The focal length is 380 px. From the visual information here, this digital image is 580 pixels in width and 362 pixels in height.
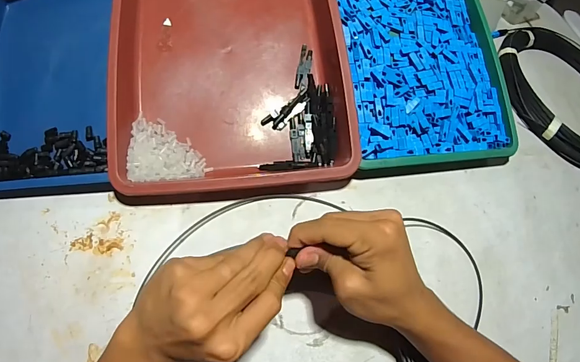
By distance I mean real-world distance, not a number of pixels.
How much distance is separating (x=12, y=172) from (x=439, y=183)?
1.726 feet

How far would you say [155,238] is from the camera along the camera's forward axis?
381 millimetres

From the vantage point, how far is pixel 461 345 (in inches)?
10.30

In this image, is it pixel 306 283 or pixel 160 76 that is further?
pixel 160 76

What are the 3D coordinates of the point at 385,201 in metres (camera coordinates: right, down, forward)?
(0.107, 0.023, 0.421)

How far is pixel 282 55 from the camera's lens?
0.448 meters

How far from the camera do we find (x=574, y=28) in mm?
673

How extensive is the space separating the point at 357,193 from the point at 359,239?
0.559ft

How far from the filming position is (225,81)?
17.20 inches

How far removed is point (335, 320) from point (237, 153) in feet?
0.697

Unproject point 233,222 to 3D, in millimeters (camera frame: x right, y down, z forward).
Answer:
(-59, 44, 395)

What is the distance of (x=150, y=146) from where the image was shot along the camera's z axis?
405mm

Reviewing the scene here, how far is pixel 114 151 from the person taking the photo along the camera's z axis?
14.55 inches

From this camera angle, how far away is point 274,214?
405mm

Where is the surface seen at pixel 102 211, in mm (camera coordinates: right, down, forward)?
(-209, 35, 390)

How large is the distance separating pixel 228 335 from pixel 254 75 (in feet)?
1.035

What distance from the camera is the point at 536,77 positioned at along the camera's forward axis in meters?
0.552

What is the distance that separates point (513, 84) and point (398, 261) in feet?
1.345

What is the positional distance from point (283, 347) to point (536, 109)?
46.2cm
